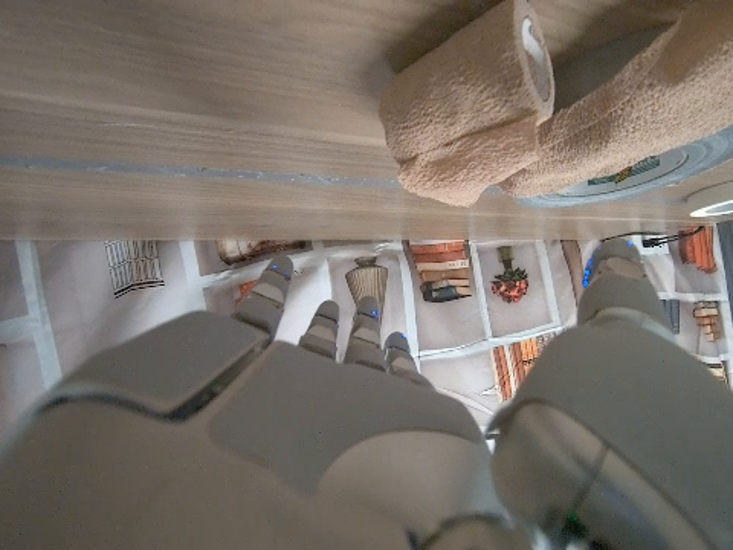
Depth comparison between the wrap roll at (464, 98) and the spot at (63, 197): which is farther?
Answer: the spot at (63, 197)
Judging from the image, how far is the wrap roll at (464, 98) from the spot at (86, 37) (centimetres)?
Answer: around 16.7 centimetres
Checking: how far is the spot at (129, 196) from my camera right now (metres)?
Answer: around 0.349 metres
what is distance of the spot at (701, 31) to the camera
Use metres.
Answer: around 0.137 metres
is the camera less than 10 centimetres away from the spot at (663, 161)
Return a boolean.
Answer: false
